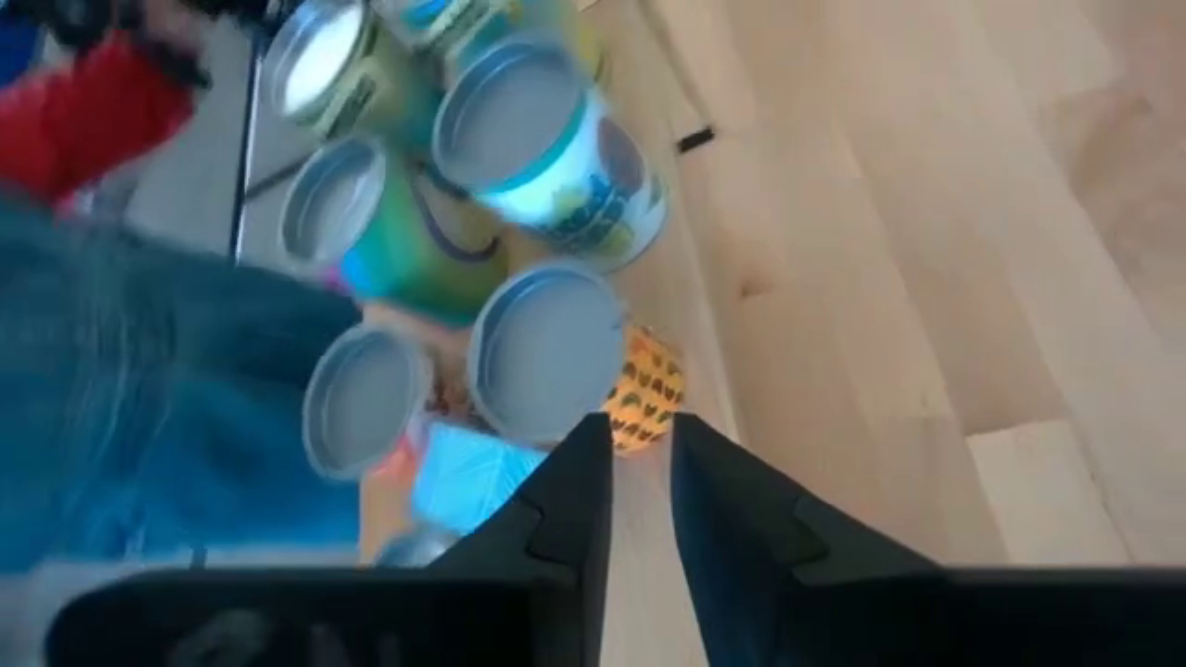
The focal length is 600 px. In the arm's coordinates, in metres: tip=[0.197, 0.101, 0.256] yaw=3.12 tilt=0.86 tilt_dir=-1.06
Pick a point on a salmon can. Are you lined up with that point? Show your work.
Salmon can: at (343, 80)
Going straight down, the gripper lands at: (862, 513)
Offset right in the image ≈ -0.151 m
Offset up in the image ≈ 0.170 m
Image right, in the arm's axes = (cos(yaw), sin(yaw)) = (cos(3.12), sin(3.12)) = (-1.000, 0.022)
Image up, in the arm's axes = (-sin(yaw), cos(yaw)) = (-0.022, -1.000)
Move = offset right · image right + offset up · image up = -0.151 · (-1.000, 0.022) + 0.170 · (-0.022, -1.000) = (0.147, -0.173) m
New position = tip + move = (0.197, 0.101) + (0.147, -0.173) = (0.344, -0.072) m
Length of the move = √(0.147² + (-0.173)²) = 0.227 m
Lined up (within 0.02 m)? 0.227 ≥ 0.02, so no
